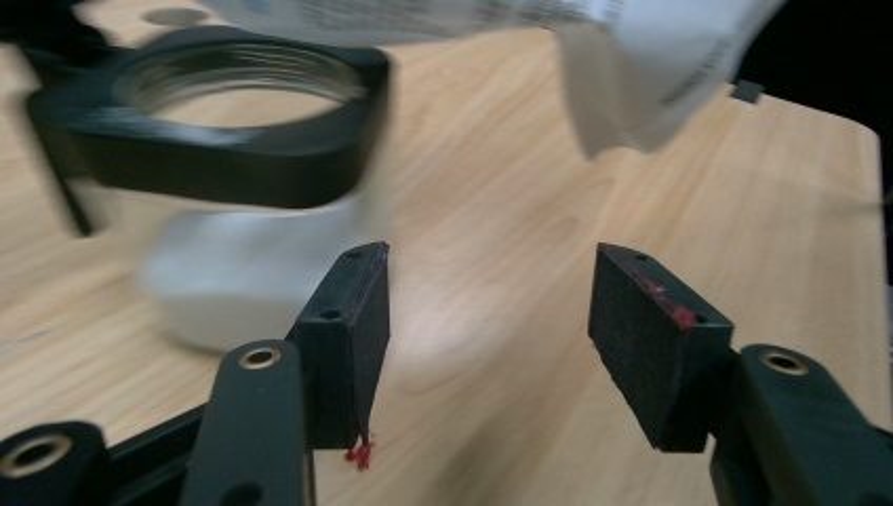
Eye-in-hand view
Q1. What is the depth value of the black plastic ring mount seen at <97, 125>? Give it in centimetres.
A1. 9.6

